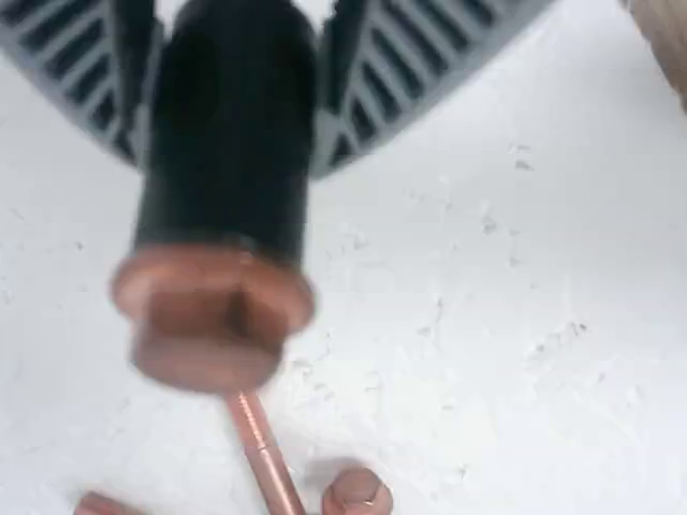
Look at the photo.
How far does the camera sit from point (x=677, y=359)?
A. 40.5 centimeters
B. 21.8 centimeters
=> B
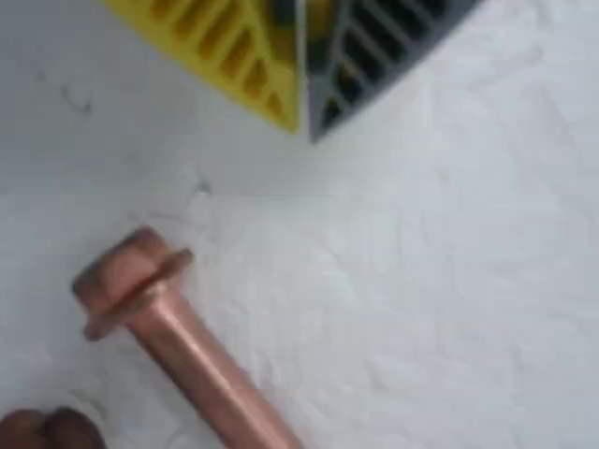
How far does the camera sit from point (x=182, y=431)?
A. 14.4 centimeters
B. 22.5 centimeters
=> A
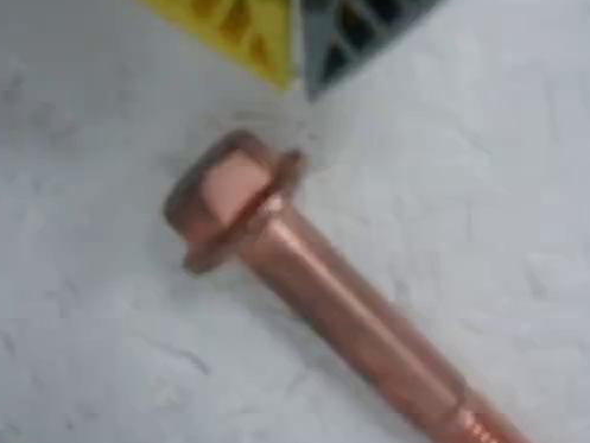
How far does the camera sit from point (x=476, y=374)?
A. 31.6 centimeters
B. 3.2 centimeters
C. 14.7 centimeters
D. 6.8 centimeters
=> C
